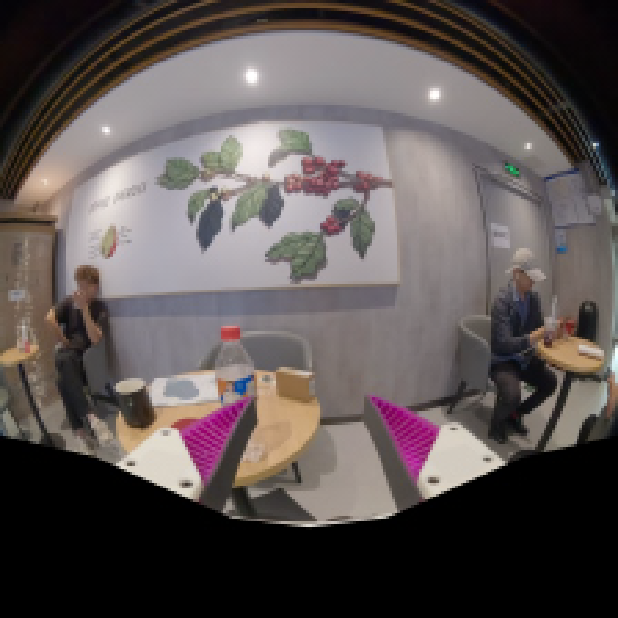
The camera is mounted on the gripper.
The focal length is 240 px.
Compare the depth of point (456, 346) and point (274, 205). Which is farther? point (456, 346)
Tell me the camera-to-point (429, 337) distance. around 5.4 ft
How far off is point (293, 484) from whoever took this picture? around 3.4 ft
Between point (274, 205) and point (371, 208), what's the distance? around 2.0 ft
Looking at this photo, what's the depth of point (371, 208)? around 4.8 ft
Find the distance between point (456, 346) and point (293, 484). around 5.1 ft
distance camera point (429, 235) around 5.1 ft
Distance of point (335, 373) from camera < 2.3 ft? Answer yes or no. no
